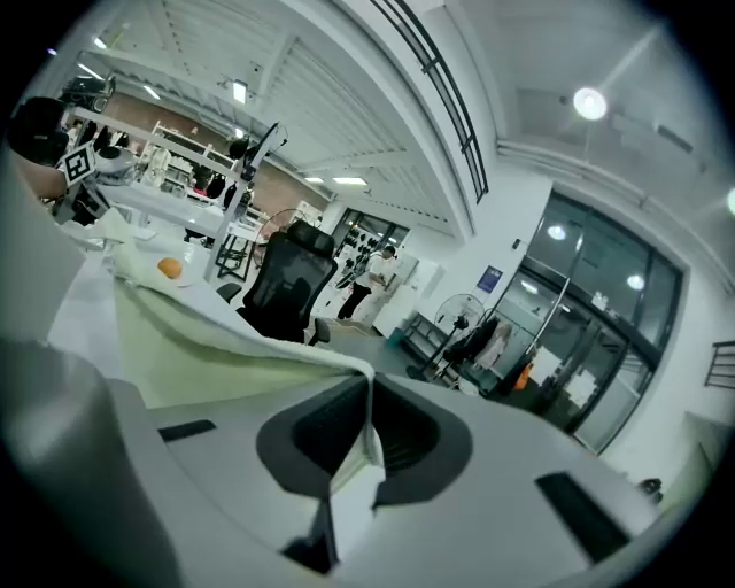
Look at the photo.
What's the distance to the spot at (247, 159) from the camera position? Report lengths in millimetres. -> About 1160 mm
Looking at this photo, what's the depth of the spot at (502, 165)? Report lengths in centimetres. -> About 274.5 cm
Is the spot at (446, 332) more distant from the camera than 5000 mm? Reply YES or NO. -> NO
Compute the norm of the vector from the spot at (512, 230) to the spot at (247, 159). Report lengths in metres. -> About 3.954 m
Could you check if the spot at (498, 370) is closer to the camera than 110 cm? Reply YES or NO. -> NO
